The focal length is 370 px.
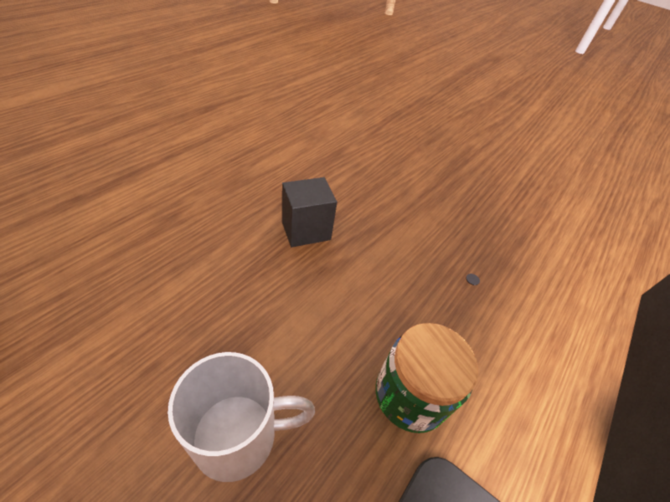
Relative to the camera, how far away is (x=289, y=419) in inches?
14.13

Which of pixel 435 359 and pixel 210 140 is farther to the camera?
pixel 210 140

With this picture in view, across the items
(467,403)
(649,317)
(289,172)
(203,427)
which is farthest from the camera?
(289,172)

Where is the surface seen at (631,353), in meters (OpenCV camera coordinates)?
(0.246, 0.085, 0.311)

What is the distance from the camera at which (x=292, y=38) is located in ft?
3.36

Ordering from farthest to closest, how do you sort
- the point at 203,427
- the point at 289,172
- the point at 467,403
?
1. the point at 289,172
2. the point at 467,403
3. the point at 203,427

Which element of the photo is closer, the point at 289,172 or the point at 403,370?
the point at 403,370

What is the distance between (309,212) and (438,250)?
211 millimetres

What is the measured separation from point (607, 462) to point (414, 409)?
0.475 feet

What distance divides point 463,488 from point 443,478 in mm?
20

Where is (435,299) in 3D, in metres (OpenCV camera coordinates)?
(0.136, 0.065, 0.509)

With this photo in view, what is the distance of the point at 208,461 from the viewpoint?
0.927 feet

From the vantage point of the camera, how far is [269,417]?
11.39 inches

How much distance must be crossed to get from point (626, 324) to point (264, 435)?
512 mm

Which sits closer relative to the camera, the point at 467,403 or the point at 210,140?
the point at 467,403

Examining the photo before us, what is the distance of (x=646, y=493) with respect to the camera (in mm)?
204

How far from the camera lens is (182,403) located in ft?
1.03

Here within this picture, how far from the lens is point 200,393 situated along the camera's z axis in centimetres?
34.4

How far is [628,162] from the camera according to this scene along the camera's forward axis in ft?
2.63

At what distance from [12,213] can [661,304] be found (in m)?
0.76

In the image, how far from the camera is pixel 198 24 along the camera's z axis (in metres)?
1.01

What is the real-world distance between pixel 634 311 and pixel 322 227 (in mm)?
461

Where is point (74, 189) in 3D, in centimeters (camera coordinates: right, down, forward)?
(-39.1, -9.3, 56.4)
